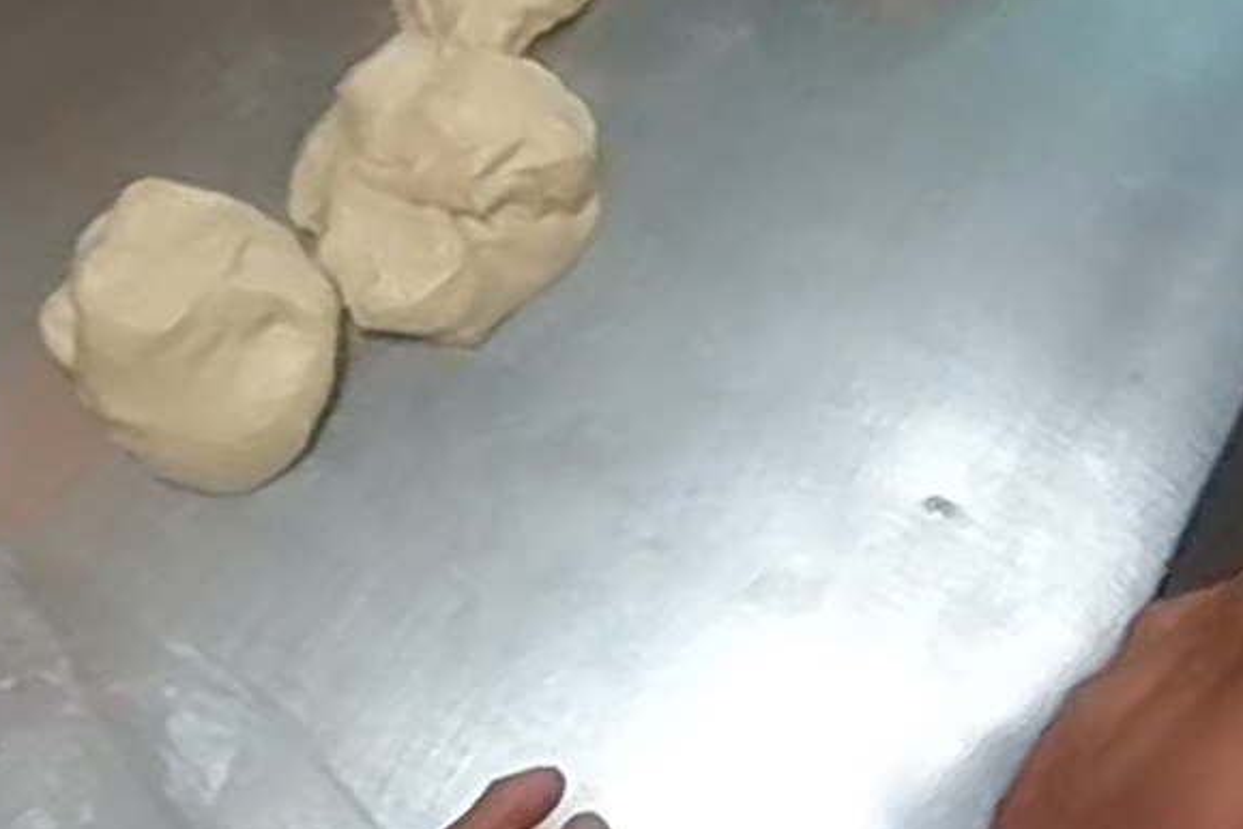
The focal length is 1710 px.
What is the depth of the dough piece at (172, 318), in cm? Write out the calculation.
Edges: (69, 263), (329, 407)
Real size ≈ 11.2 cm
Size in pixels = sqrt((329 - 69)^2 + (407 - 263)^2) = 297 px
Depth = focal length * real size / size in pixels = 1710 * 11.2 / 297 = 64.5 cm
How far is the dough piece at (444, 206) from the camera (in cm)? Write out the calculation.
Edges: (288, 188), (598, 188)
Real size ≈ 12.1 cm
Size in pixels = 598 - 288 = 310 px
Depth = focal length * real size / size in pixels = 1710 * 12.1 / 310 = 66.7 cm
